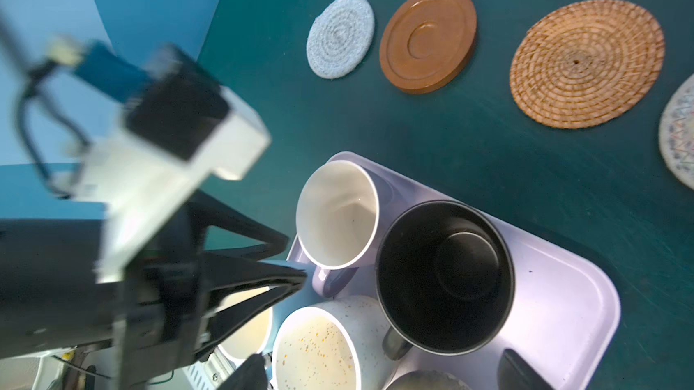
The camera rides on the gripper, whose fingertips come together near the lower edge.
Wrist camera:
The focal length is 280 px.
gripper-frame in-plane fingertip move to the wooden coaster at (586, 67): Right 7 inches and up 3 inches.
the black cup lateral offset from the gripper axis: Right 3 inches.
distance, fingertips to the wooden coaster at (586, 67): 11 inches.
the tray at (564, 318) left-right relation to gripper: Right.
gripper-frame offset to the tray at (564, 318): Right 6 inches, down 3 inches and forward 4 inches.
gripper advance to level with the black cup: 6 inches.
